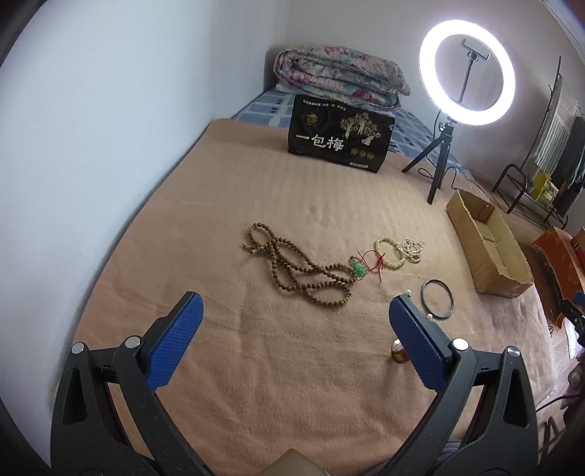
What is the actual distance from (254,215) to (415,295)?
28.0cm

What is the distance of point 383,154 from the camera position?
483mm

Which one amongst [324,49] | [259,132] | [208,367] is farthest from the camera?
[324,49]

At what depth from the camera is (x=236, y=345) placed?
0.219 m

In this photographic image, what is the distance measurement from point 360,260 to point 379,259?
0.115 ft

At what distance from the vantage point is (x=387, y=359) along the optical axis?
223mm

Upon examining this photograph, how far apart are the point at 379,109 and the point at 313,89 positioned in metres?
0.390

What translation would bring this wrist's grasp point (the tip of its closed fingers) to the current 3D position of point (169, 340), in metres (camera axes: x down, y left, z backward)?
(0.009, 0.049, 0.059)

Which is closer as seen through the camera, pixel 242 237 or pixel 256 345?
pixel 256 345

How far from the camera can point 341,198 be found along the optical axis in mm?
422

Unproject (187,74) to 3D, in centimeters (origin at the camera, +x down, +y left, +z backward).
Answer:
(-34.0, 23.0, -36.0)

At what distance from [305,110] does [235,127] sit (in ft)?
0.717

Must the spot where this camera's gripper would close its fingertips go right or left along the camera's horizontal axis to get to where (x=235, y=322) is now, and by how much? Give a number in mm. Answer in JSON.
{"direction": "left", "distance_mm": 66}

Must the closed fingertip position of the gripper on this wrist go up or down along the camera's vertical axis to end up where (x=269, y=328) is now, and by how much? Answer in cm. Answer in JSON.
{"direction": "down", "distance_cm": 7.6}

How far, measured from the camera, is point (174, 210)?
0.333 metres

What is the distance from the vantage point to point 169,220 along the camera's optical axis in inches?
12.52

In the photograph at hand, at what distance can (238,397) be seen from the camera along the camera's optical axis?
17.9 centimetres

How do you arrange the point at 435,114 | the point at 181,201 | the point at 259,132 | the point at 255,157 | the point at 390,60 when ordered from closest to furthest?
the point at 181,201 → the point at 255,157 → the point at 259,132 → the point at 390,60 → the point at 435,114

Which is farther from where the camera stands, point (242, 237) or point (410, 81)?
point (410, 81)

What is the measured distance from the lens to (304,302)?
0.267m

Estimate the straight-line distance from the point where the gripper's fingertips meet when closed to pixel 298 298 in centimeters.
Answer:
14.7

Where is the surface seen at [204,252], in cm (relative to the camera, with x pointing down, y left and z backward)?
(2.9, 12.1, -29.2)

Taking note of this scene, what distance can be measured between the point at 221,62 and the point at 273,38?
0.701m

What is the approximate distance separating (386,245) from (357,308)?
135 millimetres

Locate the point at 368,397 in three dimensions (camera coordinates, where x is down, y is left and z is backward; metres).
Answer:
(0.186, -0.084, -0.190)

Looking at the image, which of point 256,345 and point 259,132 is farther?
point 259,132

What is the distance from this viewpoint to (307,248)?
0.324 meters
